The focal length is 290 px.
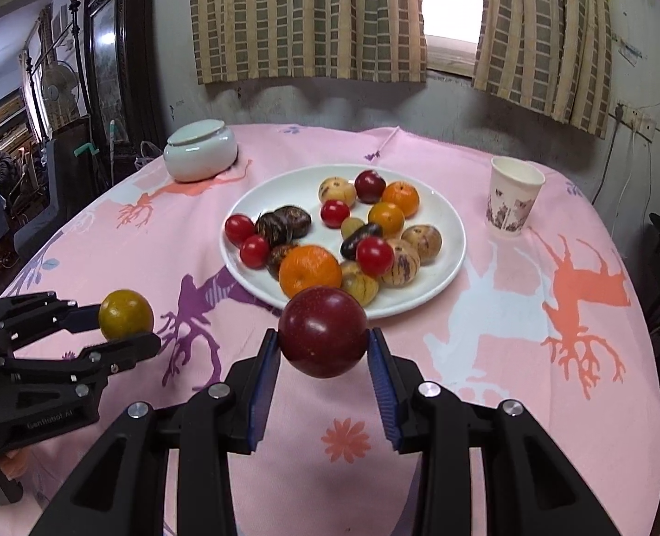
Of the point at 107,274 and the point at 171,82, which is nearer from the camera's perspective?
the point at 107,274

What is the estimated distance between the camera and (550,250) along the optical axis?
0.910 ft

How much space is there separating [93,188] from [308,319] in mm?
2017

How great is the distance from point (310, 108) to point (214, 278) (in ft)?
3.064

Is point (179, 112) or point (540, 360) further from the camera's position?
point (179, 112)

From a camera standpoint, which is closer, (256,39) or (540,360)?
(540,360)

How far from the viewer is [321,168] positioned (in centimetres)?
37.7

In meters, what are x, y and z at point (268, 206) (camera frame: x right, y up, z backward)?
(-0.076, 0.077, -0.345)

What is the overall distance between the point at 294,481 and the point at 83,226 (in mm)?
496

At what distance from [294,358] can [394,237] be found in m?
0.212

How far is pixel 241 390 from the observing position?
77 millimetres

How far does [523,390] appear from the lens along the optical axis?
17.0 cm

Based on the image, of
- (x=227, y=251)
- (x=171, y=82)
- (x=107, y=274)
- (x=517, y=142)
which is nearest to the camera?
(x=227, y=251)

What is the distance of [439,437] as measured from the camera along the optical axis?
0.179ft

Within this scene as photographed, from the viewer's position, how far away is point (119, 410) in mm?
169

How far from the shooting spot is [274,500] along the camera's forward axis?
13.5 centimetres

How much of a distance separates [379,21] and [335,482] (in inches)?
38.83

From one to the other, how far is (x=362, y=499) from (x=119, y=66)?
1.664 meters

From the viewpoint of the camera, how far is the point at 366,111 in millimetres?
908

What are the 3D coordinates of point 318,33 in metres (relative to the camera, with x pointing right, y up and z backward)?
(-0.034, 0.754, -0.689)

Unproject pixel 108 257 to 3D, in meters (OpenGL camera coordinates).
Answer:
(-0.299, 0.013, -0.301)

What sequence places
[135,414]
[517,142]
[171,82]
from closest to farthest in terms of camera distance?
[135,414], [517,142], [171,82]

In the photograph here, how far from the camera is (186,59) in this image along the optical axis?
3.145ft
